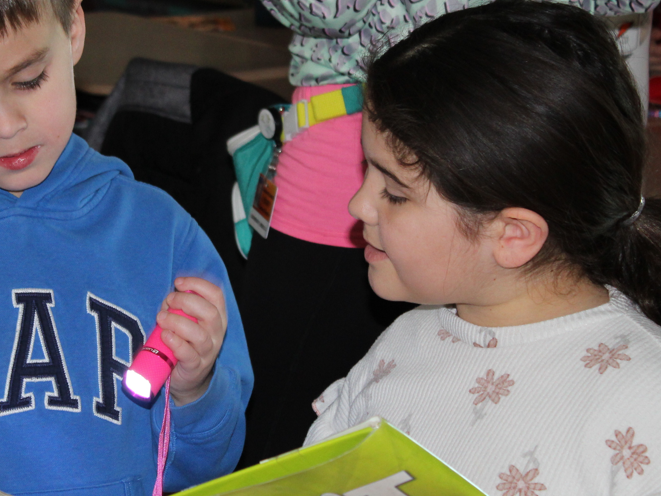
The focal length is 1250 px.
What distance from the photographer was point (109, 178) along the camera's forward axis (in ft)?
3.85

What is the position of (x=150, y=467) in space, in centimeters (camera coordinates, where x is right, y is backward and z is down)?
(-17, -116, 21)

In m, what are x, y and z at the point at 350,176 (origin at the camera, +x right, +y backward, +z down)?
(0.02, -1.51, -0.09)

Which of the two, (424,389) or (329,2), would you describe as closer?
(424,389)

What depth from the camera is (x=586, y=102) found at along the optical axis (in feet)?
3.39

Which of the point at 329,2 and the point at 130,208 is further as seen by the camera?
the point at 329,2

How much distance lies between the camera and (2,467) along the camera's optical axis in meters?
1.08

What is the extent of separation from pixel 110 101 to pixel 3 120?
1259 mm

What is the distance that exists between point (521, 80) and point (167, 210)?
1.19 feet

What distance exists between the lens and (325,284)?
1565 mm

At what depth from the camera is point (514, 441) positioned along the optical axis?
1.06m

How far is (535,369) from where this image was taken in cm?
108

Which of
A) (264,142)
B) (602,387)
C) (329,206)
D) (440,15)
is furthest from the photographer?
(264,142)

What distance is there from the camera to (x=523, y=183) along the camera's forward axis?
3.37ft

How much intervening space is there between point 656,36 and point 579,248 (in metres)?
1.87

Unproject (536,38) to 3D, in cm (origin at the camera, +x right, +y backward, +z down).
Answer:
(17, -105, -17)

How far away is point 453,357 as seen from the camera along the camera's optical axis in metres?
1.14

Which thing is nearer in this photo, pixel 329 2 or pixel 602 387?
pixel 602 387

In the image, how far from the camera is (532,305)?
3.67 ft

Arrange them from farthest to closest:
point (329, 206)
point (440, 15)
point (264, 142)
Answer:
point (264, 142), point (329, 206), point (440, 15)

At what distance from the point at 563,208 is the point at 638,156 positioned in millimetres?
96

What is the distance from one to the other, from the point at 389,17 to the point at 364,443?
2.91 ft

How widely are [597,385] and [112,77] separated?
65.7 inches
